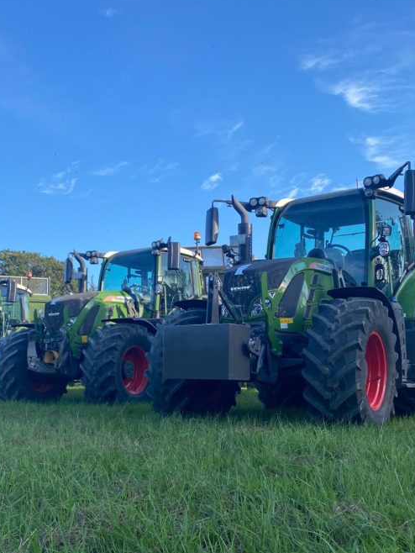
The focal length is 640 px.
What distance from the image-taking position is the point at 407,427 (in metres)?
5.13

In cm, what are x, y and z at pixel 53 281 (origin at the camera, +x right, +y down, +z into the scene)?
(-777, 23, 3180)

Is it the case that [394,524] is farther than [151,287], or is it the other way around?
[151,287]

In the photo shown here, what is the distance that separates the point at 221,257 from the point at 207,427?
242 centimetres

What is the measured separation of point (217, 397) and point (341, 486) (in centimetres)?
331

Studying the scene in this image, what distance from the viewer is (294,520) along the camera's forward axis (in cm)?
240

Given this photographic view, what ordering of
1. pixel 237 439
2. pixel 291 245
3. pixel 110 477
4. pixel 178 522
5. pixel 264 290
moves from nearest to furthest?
pixel 178 522 < pixel 110 477 < pixel 237 439 < pixel 264 290 < pixel 291 245

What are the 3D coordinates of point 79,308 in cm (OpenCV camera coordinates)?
(-180, 45, 884)

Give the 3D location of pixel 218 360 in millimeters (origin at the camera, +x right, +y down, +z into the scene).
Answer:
(90, 673, 5054)

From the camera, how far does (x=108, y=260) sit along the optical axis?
9.80 m

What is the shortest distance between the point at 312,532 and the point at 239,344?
293 cm

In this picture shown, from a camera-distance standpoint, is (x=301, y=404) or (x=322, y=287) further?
(x=301, y=404)

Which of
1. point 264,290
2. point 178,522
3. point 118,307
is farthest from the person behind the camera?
point 118,307

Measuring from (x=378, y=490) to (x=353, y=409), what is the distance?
7.52 ft

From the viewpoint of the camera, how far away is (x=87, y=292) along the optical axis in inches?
370

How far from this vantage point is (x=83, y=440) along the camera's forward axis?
4338mm

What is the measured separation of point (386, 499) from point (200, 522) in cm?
82

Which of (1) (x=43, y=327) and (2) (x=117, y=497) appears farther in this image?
(1) (x=43, y=327)

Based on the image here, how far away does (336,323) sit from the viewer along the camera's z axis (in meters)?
5.08

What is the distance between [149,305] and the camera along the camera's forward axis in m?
9.43

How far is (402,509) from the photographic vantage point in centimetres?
246

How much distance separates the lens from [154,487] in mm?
2919

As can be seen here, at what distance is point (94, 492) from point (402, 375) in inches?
151
